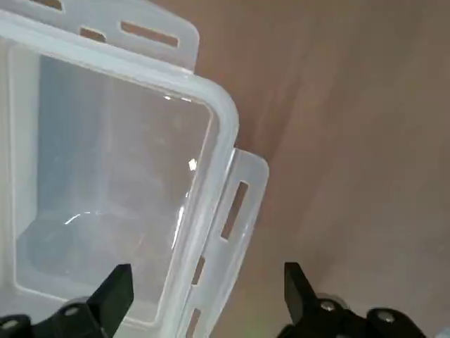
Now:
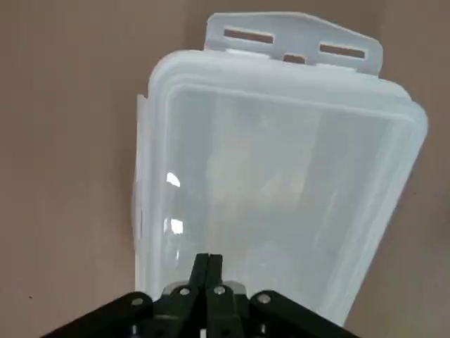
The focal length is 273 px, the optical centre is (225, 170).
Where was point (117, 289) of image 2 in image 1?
out of view
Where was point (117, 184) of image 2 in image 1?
out of view
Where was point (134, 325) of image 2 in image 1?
on the gripper
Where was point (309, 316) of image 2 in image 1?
on the gripper
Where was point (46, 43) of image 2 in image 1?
out of view
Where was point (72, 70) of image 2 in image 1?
out of view
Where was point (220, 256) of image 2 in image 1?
on the gripper
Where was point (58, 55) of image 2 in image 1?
out of view
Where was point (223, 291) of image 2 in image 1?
on the gripper
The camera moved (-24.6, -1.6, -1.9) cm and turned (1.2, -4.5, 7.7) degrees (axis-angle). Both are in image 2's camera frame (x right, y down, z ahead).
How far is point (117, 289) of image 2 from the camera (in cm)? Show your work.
In image 1: out of view, so can't triangulate
Depth by eye ≈ 35.1 cm
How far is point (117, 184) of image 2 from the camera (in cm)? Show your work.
In image 1: out of view, so can't triangulate
Depth by eye ≈ 29.2 cm
